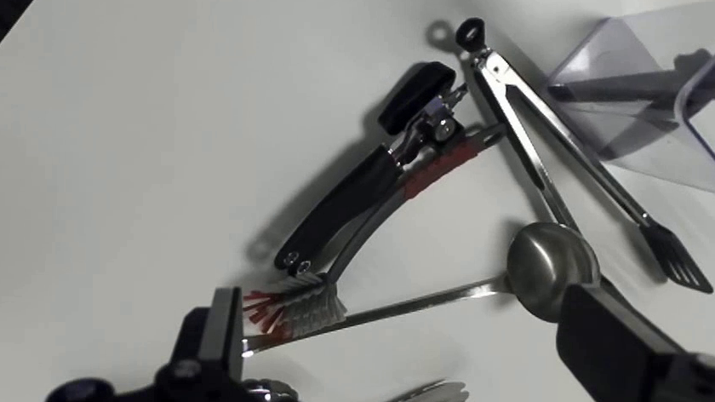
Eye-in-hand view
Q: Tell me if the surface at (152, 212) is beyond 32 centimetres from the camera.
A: yep
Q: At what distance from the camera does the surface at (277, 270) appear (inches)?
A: 19.8 inches
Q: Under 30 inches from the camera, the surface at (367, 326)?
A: yep
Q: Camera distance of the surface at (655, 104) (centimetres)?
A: 41.3 centimetres
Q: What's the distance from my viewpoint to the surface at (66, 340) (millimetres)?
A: 468 millimetres
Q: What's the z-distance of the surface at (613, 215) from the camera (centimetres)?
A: 57.8 centimetres
